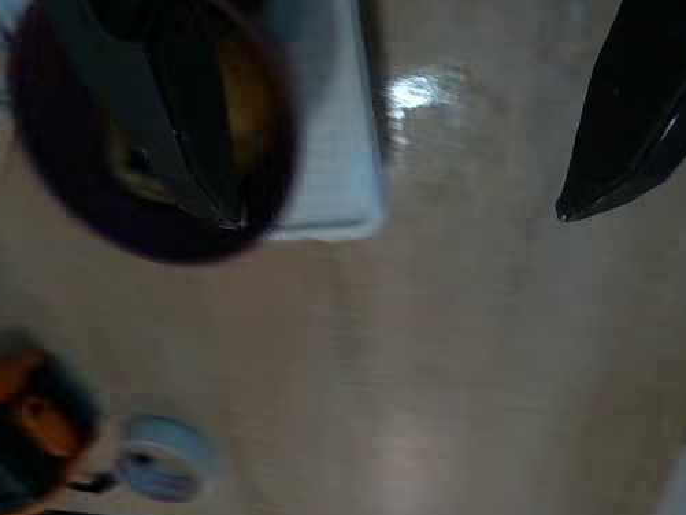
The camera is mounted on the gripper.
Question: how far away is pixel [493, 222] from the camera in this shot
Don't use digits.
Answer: twenty-nine centimetres

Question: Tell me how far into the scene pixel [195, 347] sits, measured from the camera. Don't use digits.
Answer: thirty-six centimetres

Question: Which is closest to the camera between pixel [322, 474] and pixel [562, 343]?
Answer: pixel [562, 343]

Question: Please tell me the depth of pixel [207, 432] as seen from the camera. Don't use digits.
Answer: forty centimetres

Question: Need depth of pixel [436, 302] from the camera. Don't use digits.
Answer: thirty-two centimetres

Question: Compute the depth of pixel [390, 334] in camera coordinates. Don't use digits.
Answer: thirty-three centimetres

